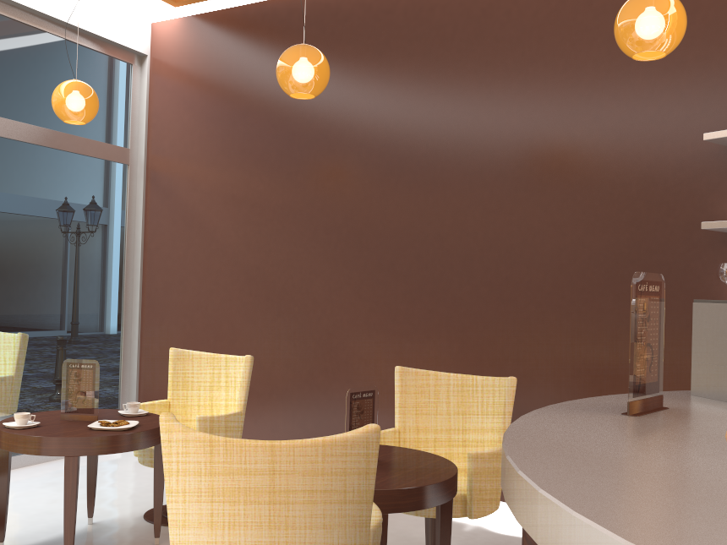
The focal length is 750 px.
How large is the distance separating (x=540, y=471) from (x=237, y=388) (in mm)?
3640

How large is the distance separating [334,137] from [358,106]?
30cm

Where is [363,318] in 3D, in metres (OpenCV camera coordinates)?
(0.00, 0.34, 5.57)

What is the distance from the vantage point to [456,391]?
4.21 metres

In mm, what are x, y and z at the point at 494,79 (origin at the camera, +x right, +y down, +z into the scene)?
(870, -1284, 5016)

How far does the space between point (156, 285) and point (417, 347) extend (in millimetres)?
2617

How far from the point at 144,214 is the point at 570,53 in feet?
12.9

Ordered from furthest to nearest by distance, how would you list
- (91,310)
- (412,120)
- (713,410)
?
(91,310)
(412,120)
(713,410)

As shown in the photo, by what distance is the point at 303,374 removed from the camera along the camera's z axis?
584 cm

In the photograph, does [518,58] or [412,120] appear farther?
[412,120]

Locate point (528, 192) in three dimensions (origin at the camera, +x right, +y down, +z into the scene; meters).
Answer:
(1.06, -0.51, 4.82)

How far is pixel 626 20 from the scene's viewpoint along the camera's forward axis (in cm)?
323

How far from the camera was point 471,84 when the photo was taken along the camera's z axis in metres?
5.12

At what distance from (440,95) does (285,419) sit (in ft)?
9.01

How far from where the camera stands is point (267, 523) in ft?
7.20

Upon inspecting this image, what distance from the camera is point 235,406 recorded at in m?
4.82

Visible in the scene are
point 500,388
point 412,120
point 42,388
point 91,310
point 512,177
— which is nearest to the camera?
point 500,388

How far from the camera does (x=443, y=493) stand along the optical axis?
9.89 feet

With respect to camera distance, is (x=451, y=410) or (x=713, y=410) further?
(x=451, y=410)

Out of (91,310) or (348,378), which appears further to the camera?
(91,310)

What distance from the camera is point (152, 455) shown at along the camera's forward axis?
174 inches

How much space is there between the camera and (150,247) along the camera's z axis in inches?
263

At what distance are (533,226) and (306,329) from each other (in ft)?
6.58
